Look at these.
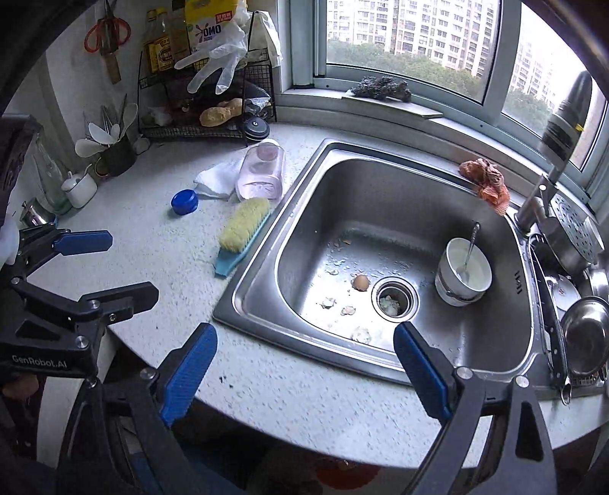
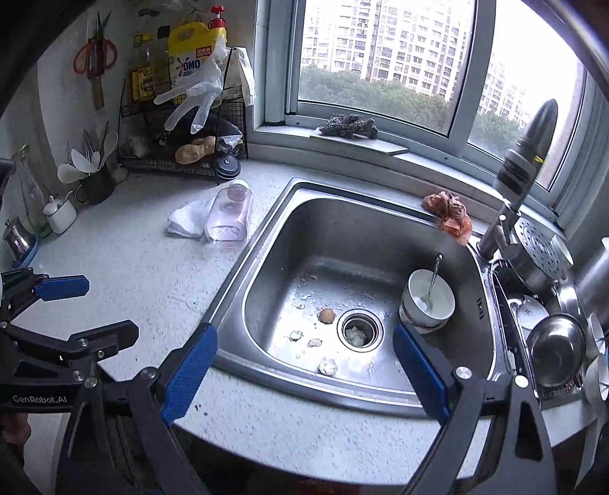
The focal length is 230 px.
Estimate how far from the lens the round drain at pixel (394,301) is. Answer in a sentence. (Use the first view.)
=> It's about 46.2 cm away.
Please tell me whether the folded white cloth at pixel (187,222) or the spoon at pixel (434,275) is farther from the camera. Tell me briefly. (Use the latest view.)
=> Farther: the spoon
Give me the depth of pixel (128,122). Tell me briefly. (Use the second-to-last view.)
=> Close to 38.5 cm.
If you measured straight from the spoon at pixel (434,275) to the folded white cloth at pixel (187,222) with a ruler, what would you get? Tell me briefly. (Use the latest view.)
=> Around 50.8 cm, point to point.
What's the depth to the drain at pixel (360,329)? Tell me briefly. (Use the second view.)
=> 48.9 cm or so.
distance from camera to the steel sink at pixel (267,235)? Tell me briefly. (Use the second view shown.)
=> Depth: 37.1 cm.
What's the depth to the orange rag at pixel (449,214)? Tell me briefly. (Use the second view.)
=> Close to 42.2 cm.
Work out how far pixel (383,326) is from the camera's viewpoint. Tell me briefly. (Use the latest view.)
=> Estimated at 48.8 cm.
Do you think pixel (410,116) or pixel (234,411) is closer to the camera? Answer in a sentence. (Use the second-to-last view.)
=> Pixel (234,411) sits closer.
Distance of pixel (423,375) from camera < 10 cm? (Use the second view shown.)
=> Yep.
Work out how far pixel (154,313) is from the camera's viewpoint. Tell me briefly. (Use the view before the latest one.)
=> 22.9 cm.
